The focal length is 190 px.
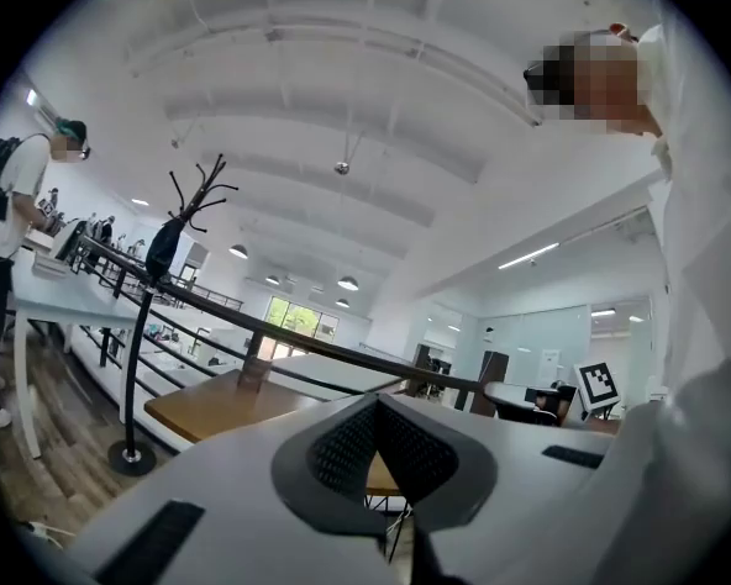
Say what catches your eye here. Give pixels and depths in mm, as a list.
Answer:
- table (214,405): 558 mm

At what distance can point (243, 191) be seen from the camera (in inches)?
163.29

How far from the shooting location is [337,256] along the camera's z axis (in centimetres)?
606.2

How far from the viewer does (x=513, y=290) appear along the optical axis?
129.62 inches

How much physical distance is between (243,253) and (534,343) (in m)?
6.738

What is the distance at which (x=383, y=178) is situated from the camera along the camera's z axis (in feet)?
10.102

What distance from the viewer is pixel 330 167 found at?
10.372 ft

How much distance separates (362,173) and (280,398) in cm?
354.8

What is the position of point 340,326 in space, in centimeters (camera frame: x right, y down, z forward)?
(-104.8, 139.8, 760.1)

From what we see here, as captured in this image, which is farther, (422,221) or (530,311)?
(422,221)

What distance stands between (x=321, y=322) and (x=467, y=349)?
210.32 inches

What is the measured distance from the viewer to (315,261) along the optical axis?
703.0 cm

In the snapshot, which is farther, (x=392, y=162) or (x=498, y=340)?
(x=498, y=340)

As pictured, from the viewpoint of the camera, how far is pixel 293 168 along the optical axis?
3.385 m

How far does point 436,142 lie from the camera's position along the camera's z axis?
209.3 centimetres

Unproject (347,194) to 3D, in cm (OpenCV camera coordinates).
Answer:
(-37.7, -200.6, 359.3)

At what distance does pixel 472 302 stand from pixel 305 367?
13.038 ft

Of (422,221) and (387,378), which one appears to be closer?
(387,378)
